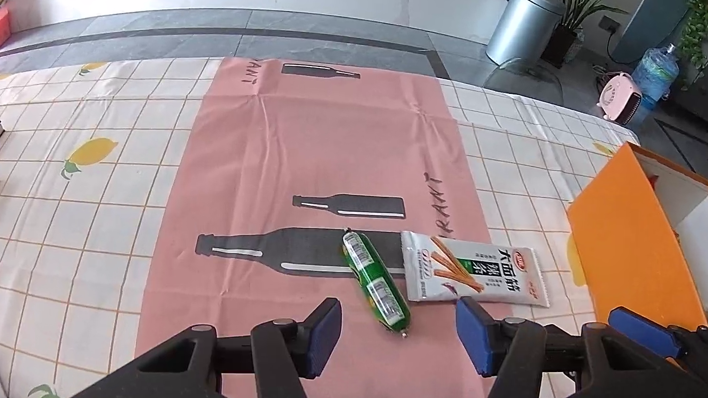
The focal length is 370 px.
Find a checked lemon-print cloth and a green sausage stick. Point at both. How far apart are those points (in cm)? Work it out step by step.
Checked lemon-print cloth: at (97, 193), depth ≈ 25.3 cm
Green sausage stick: at (377, 278), depth ≈ 26.3 cm
Offset in the image plane ≈ 26.4 cm
Depth offset = 26.3 - 25.3 = 1.0 cm
Total distance = sqrt(offset in the image plane^2 + depth offset^2) = sqrt(26.4^2 + 1.0^2) = 26.4 cm
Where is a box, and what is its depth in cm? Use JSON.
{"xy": [642, 243], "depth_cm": 28.1}
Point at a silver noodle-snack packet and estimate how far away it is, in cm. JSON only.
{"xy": [472, 273], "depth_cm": 30.1}
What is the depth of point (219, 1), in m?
1.247
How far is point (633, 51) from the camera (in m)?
2.026
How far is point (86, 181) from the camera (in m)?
0.255
